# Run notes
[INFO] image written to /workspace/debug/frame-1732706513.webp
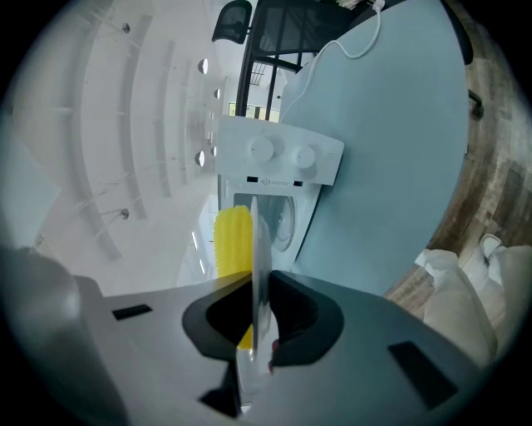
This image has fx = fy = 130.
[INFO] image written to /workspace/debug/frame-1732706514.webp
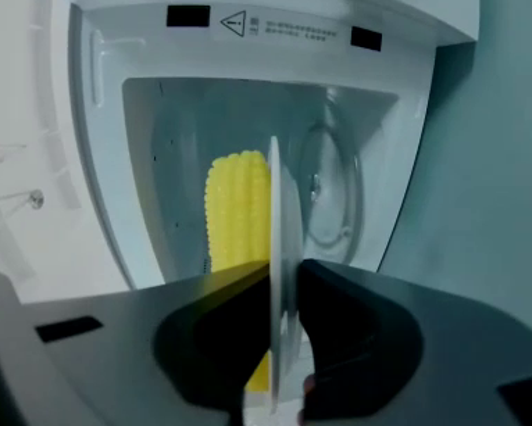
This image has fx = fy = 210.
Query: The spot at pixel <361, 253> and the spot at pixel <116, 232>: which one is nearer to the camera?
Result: spot at pixel <116, 232>
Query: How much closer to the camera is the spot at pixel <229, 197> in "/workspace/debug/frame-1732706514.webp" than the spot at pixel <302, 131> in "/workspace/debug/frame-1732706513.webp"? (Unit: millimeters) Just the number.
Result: 72
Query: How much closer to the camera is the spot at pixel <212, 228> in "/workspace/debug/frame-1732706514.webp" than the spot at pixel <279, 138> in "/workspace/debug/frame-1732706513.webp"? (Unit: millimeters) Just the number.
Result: 64
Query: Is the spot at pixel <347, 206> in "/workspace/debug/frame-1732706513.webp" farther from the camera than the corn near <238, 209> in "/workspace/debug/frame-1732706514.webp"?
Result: yep
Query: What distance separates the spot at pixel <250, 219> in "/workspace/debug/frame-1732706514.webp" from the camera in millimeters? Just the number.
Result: 112
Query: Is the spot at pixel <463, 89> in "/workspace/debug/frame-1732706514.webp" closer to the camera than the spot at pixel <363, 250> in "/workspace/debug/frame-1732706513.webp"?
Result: yep
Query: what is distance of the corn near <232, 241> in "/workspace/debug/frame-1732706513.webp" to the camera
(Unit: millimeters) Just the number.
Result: 107
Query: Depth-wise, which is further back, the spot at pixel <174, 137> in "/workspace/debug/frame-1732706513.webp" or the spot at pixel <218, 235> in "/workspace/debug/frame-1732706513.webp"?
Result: spot at pixel <174, 137> in "/workspace/debug/frame-1732706513.webp"
